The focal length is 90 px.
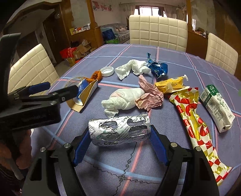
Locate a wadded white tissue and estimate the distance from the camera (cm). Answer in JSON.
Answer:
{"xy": [125, 99], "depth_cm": 15.2}

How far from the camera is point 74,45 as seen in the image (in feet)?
5.935

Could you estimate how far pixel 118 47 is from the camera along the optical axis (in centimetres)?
41.4

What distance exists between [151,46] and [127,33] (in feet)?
12.151

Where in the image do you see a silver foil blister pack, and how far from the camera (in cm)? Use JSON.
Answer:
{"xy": [119, 130], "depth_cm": 10.2}

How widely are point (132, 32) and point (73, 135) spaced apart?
2.107 feet

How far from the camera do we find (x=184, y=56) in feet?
1.027

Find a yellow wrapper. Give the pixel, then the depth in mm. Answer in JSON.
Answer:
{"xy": [171, 84], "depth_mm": 175}

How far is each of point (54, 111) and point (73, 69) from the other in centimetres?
29.8

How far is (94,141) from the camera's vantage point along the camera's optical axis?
10.3 cm

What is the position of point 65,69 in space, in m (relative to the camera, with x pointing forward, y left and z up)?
(2.191, 1.585, 0.942)

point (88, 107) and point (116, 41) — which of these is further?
point (116, 41)

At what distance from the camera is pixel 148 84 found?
0.544 ft

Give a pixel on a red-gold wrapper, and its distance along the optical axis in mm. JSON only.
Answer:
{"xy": [194, 125], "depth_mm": 115}

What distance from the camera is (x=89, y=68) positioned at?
0.292 m

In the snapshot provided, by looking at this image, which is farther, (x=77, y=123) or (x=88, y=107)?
(x=88, y=107)

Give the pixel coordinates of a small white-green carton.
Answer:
[217,108]

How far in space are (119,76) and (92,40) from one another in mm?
2212

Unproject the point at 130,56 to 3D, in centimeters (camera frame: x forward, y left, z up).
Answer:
(31.9, -3.7, 17.3)

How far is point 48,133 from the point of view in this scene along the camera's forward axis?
146 mm

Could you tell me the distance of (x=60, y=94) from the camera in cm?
9.5

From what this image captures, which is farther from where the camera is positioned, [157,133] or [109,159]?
[109,159]
